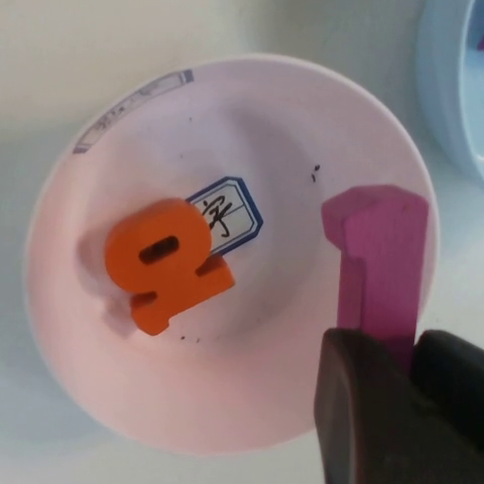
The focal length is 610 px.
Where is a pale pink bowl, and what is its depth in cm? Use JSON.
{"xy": [223, 383], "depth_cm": 20.2}
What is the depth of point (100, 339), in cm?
19.9
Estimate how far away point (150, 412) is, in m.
0.185
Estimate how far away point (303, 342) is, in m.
0.203
